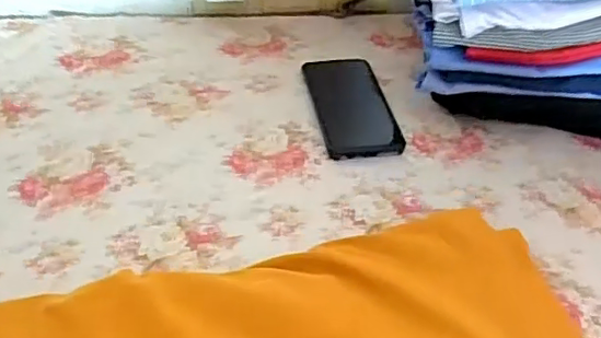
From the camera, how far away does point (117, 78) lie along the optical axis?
687 mm

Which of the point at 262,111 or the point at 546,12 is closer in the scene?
the point at 546,12

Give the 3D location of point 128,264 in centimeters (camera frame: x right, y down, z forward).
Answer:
(-13.3, 7.4, 48.9)

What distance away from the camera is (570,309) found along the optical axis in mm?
470

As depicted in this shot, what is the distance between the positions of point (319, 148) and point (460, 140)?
0.145 meters

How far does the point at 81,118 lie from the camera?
2.074 feet

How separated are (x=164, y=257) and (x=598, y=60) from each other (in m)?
0.433

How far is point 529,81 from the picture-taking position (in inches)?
23.50

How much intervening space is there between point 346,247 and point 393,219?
5.8 centimetres

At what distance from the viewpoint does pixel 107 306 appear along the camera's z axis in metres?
0.436

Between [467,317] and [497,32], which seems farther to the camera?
[497,32]

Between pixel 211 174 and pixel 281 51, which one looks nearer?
pixel 211 174

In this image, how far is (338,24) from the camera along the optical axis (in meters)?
0.772

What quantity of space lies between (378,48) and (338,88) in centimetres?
10.2

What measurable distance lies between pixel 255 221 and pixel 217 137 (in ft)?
0.387

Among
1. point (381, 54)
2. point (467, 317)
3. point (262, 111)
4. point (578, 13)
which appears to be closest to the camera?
point (467, 317)

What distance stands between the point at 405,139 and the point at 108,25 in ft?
1.358

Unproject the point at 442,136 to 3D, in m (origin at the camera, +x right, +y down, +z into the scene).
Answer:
(0.145, -0.034, 0.622)

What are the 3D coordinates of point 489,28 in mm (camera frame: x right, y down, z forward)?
(178, -132, 569)

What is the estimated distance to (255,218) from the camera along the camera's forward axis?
0.536 meters

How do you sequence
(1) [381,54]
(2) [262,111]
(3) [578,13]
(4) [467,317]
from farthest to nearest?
(1) [381,54]
(2) [262,111]
(3) [578,13]
(4) [467,317]

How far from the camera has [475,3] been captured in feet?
1.825

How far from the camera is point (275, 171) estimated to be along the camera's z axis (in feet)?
1.897
